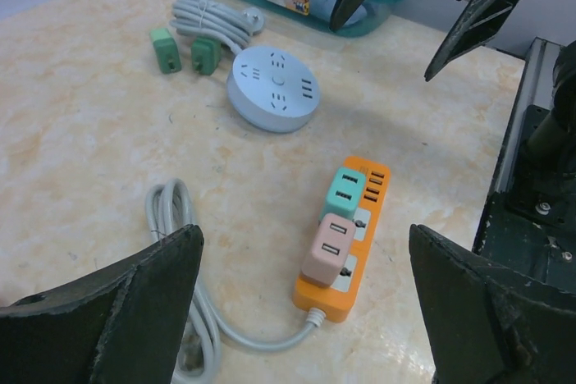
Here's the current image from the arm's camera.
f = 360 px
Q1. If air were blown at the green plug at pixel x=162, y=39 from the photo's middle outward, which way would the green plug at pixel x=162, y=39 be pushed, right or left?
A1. left

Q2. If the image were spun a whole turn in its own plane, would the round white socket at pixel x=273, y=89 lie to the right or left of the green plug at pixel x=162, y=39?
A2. right

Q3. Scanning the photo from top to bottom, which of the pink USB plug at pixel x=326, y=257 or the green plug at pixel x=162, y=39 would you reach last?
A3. the pink USB plug

